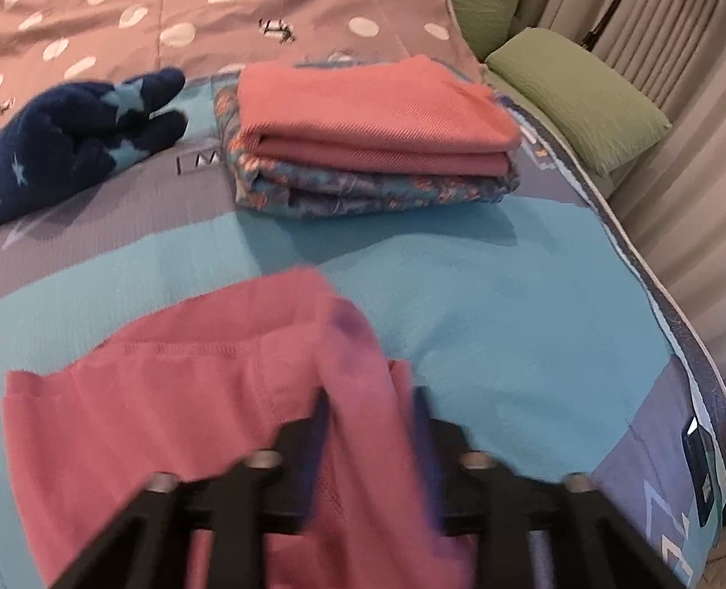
Query: how far away is the pink garment @ (157, 401) from pixel (198, 369)
I need it in meters. Return JSON.
Result: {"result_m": 0.026}
Query: how far away is pixel (370, 251) from pixel (561, 241)
I need it in meters. Return JSON.
Result: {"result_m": 0.221}
Query: how far away is pixel (124, 409) from pixel (122, 332)
I need it in meters. Return JSON.
Result: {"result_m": 0.044}
Query: how far away is pixel (161, 135) from pixel (371, 130)
I need it in meters. Return JSON.
Result: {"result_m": 0.238}
Query: Need depth of the pink garment @ (157, 401) from the camera. I need it in meters. Return JSON.
Result: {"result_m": 0.127}
